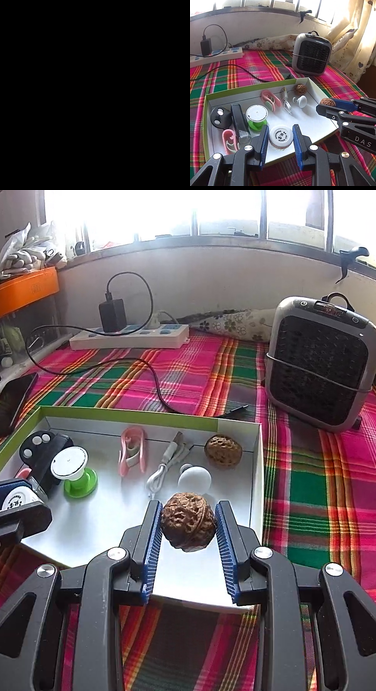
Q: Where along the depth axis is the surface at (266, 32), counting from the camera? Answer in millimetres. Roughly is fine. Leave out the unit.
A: 462
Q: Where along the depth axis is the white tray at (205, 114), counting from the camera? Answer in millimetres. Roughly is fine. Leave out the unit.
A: 135
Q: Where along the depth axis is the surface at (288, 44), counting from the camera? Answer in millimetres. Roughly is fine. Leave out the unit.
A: 470
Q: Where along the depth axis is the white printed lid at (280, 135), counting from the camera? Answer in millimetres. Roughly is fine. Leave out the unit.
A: 105
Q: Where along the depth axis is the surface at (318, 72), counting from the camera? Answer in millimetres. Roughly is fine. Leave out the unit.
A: 327
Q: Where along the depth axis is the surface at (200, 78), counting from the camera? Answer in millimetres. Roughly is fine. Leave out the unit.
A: 246
